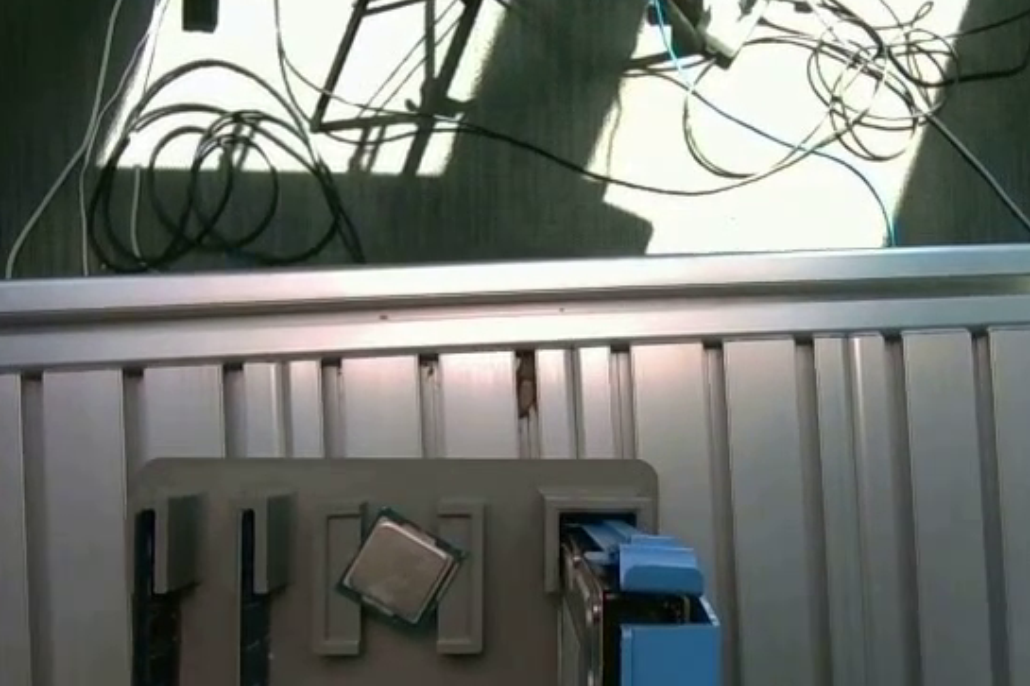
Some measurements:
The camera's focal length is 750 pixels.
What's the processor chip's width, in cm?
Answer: 3.8
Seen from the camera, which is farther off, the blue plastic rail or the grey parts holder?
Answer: grey parts holder
